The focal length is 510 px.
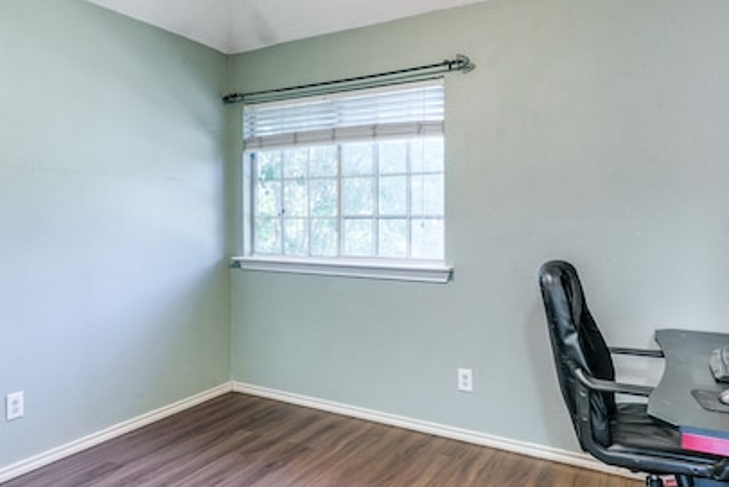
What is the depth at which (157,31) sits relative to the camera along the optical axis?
117 inches

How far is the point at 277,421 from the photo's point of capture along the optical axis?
3100mm

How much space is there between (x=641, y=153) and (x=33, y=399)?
3134 mm

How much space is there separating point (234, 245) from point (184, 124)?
900 mm

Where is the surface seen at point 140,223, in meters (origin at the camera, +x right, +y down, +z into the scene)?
(-1.34, -0.12, 2.95)

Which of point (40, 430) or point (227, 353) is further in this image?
point (227, 353)

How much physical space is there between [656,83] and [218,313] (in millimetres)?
2868

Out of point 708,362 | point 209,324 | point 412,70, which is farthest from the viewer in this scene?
point 209,324

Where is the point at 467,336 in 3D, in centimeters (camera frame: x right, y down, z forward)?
(55, 50, 287)

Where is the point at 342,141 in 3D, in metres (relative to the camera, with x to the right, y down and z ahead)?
(-0.15, -0.65, 3.20)

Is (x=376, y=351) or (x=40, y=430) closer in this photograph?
(x=40, y=430)

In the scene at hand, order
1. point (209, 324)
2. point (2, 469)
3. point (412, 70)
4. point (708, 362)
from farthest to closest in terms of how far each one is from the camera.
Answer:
1. point (209, 324)
2. point (412, 70)
3. point (2, 469)
4. point (708, 362)

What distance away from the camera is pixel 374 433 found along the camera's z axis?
2971 mm

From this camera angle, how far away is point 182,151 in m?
3.20

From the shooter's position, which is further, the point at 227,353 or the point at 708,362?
the point at 227,353

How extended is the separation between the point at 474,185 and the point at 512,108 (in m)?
0.44

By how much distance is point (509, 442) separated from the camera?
9.14 ft

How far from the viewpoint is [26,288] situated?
7.83ft

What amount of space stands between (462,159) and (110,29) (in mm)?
2074

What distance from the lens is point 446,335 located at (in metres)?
2.93

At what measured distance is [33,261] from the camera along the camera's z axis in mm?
2411

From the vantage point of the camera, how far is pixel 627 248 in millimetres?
2527

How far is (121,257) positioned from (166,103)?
99 cm
